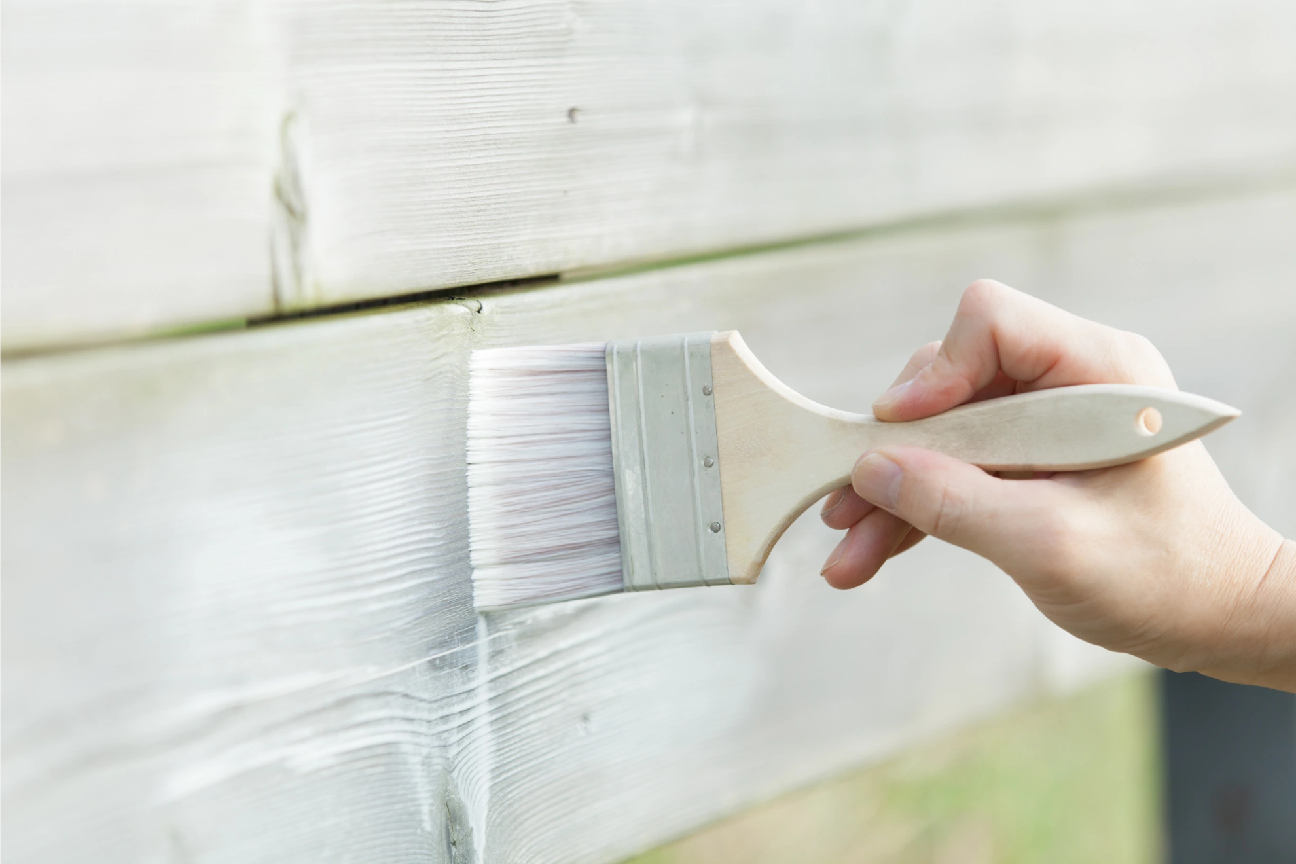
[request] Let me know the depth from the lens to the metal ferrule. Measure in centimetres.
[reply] 42.8 centimeters
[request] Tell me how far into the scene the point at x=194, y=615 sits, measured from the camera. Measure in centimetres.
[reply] 39.7 centimeters
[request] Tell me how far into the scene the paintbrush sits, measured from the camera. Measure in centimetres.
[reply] 42.7 centimeters
